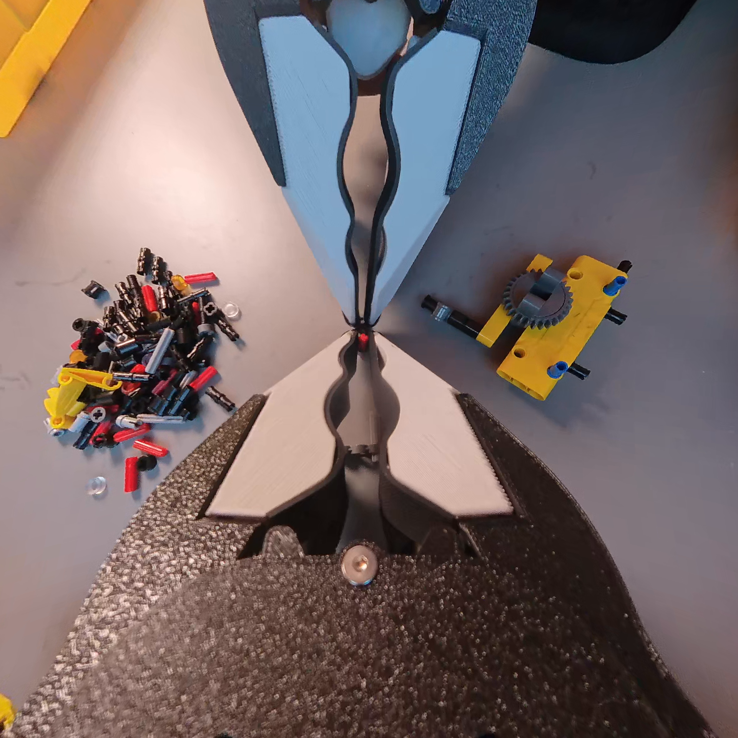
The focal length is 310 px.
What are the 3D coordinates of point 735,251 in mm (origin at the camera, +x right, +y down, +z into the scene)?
(190, -61, 160)

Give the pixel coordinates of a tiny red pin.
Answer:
[362,342]

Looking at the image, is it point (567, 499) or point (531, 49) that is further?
point (531, 49)

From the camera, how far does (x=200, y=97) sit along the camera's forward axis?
202 millimetres

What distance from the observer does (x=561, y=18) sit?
0.607ft

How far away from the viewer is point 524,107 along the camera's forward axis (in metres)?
0.187

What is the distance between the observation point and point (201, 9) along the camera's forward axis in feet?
0.719

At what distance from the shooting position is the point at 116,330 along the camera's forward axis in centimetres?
16.0

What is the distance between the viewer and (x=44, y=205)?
19.0 centimetres

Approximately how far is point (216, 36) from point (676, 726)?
0.551 ft

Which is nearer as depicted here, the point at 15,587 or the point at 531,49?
the point at 15,587

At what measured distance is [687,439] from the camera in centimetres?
14.2

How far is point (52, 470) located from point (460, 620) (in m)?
0.203

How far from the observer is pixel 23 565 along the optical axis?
14.5 centimetres

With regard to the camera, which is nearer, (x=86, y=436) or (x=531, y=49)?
(x=86, y=436)

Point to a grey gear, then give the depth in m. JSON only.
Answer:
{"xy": [547, 319], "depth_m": 0.136}

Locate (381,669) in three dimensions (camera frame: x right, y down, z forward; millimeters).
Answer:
(2, 40, 41)

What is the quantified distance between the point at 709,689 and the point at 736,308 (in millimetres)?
166

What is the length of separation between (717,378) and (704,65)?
0.194 metres

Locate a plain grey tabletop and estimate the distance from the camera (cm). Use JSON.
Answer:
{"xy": [599, 160], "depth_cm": 17.6}
